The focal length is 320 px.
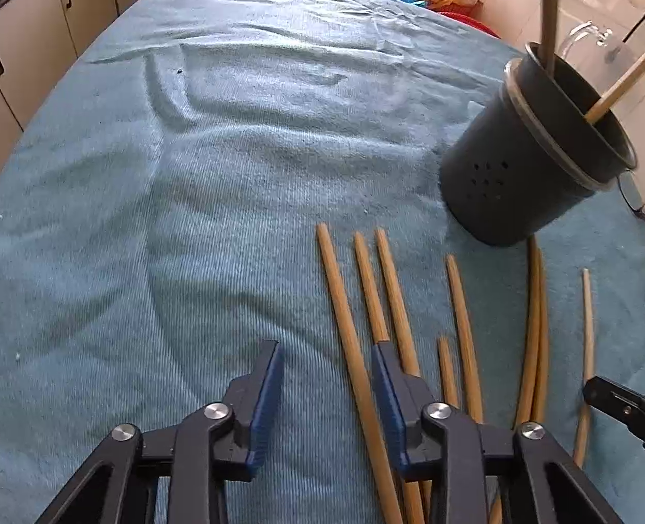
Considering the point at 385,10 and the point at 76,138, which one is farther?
the point at 385,10

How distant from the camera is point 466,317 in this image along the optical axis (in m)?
0.145

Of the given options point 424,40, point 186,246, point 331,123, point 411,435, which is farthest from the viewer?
point 424,40

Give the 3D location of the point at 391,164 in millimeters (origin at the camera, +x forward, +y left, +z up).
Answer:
(180, -41, 58)

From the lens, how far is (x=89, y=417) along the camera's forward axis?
97 mm

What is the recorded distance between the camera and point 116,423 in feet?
0.327

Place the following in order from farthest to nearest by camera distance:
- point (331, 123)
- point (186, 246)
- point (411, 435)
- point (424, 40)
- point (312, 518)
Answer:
point (424, 40)
point (331, 123)
point (186, 246)
point (312, 518)
point (411, 435)

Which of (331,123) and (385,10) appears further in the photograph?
(385,10)

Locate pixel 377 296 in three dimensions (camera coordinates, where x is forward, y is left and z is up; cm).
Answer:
(14.1, -2.5, -1.6)

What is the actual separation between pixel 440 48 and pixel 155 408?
1.269 feet

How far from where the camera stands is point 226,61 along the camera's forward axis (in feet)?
0.640

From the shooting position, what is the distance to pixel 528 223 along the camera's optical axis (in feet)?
0.478

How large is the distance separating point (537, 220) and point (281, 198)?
13.7 cm

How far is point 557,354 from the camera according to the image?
15.3 cm

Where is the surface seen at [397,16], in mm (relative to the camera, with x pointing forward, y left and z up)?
(290, -88, 295)

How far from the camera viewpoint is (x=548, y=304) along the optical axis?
165mm

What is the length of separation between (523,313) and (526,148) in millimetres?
97

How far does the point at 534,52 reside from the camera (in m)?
0.097

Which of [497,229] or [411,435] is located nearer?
[411,435]

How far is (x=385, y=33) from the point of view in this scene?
0.259 m

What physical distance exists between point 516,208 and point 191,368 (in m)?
0.171

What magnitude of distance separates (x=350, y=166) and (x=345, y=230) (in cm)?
4.3

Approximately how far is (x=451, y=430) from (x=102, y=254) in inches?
6.18
